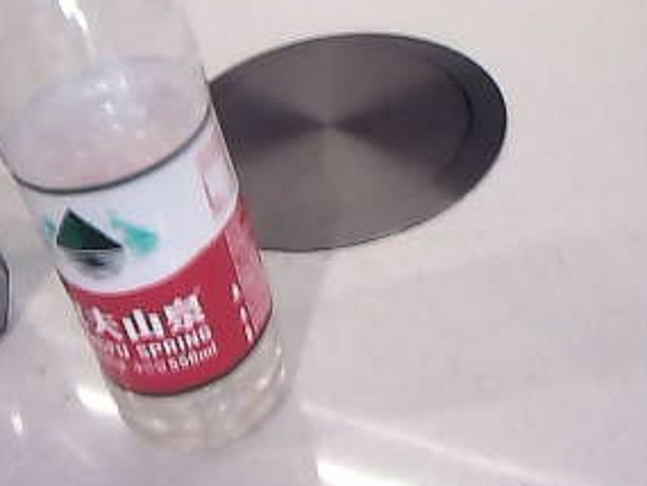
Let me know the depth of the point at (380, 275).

0.420 metres

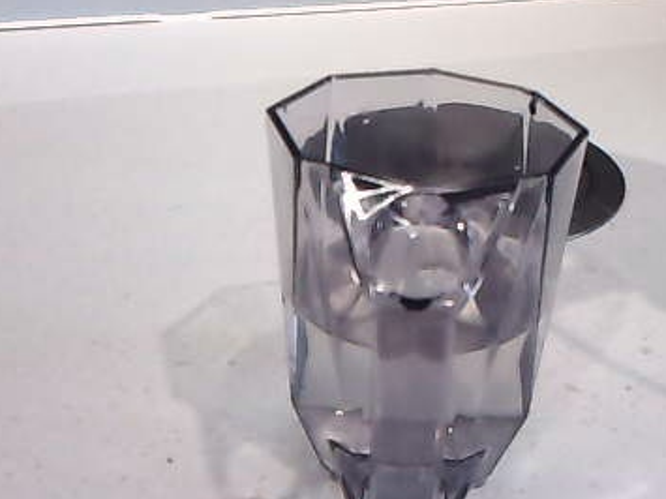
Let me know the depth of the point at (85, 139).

0.460 metres

